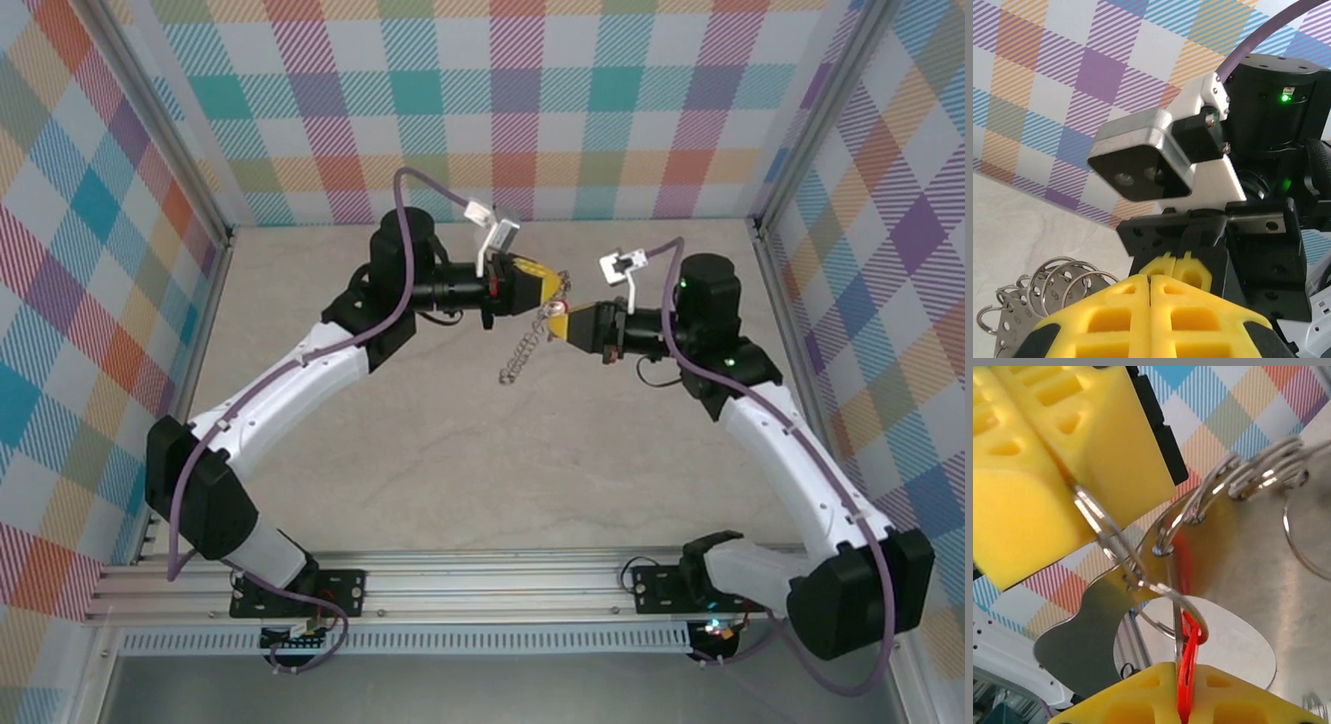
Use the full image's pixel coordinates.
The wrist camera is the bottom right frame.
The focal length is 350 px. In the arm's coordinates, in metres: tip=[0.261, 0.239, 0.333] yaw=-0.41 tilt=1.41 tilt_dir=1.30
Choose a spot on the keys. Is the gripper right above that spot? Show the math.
Keys: pixel (1185, 690)
Going straight down, the gripper lands at: (1184, 684)
Offset right in the image ≈ 0.012 m
Offset up in the image ≈ -0.011 m
Image right, in the arm's axes = (cos(yaw), sin(yaw)) = (cos(-0.41), sin(-0.41)) = (0.917, -0.399)
Image up, in the arm's axes = (-sin(yaw), cos(yaw)) = (0.399, 0.917)
Move = offset right · image right + offset up · image up = 0.012 · (0.917, -0.399) + (-0.011) · (0.399, 0.917) = (0.007, -0.015) m
Goal = tip + move = (0.261, 0.239) + (0.007, -0.015) = (0.268, 0.224) m
Length of the move = √(0.007² + (-0.015)²) = 0.017 m
Lined up (within 0.02 m)? 0.017 < 0.02, so yes
